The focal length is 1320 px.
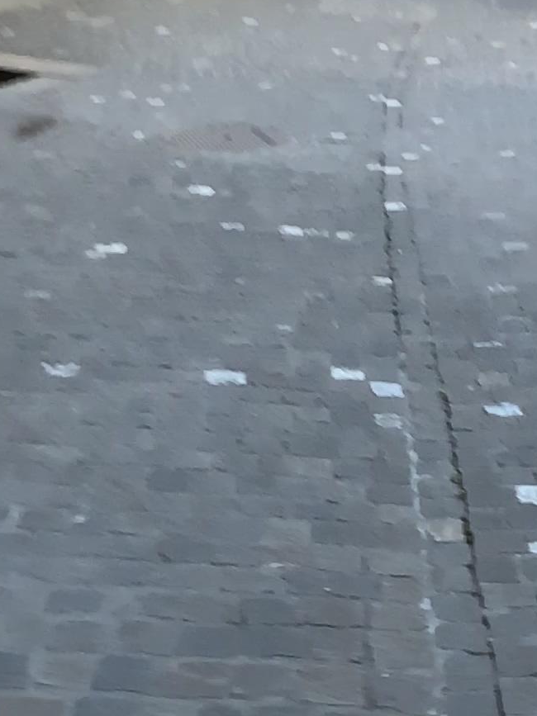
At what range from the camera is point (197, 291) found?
4245mm

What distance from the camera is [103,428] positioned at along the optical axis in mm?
3197

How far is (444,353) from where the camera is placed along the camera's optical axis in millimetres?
3768

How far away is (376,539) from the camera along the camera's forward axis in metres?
2.72

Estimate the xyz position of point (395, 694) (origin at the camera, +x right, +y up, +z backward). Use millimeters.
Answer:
(208, -546, -2199)

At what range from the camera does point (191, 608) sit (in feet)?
8.00

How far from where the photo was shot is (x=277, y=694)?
2.19 metres

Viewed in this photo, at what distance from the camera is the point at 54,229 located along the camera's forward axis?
4.86 metres

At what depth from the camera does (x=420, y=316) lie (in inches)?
161

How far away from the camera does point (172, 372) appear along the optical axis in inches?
141
